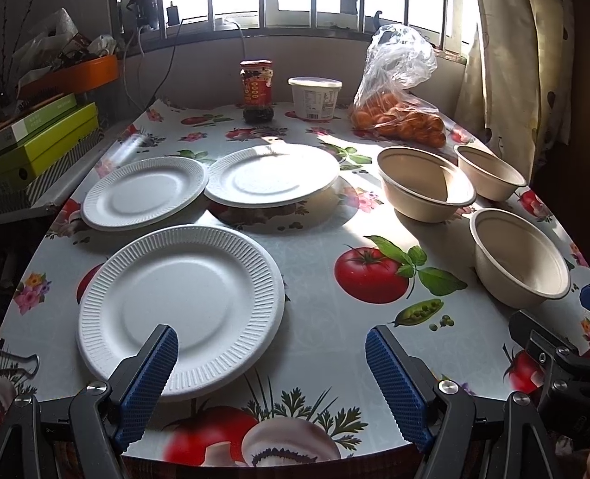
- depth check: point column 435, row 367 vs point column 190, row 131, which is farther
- Point column 190, row 131
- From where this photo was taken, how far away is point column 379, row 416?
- About 14.8 cm
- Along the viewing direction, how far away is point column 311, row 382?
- About 16.8 cm
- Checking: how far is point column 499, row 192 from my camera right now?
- About 32.7 cm
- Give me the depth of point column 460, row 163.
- About 36.2 cm
